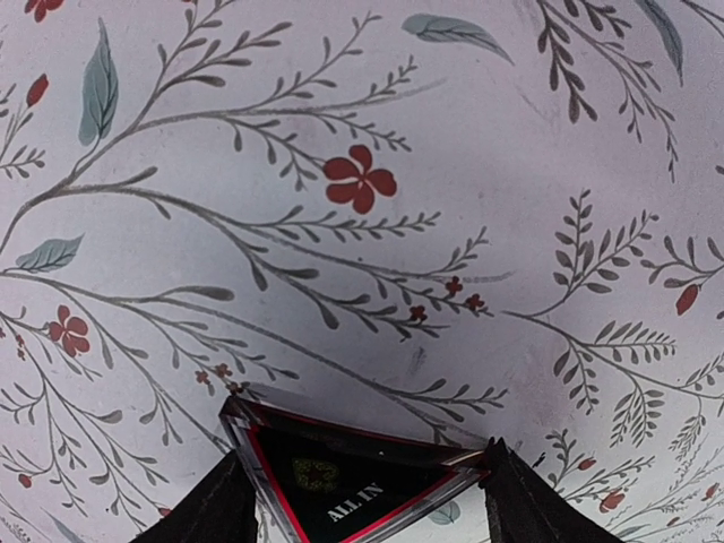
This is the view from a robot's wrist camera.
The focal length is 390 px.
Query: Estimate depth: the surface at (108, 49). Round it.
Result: 7 centimetres
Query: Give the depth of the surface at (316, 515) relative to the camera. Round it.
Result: 9 centimetres
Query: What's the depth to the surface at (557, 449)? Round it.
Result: 10 centimetres
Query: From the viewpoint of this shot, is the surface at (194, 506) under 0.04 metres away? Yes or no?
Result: No
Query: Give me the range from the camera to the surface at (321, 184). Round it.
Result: 8 centimetres
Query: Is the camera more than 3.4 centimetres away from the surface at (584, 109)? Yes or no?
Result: Yes
